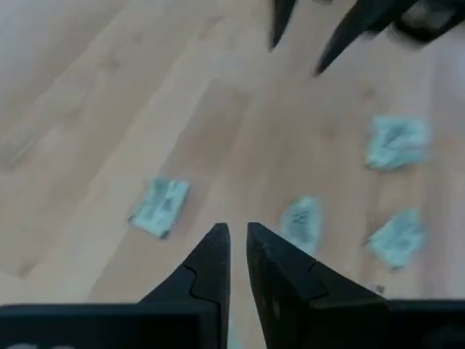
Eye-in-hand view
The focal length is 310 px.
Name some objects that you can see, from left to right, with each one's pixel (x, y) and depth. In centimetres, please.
- light green packet: [159, 210], 25.5 cm
- light green packet: [301, 222], 26.2 cm
- light green packet: [395, 142], 32.2 cm
- light green packet: [404, 234], 27.0 cm

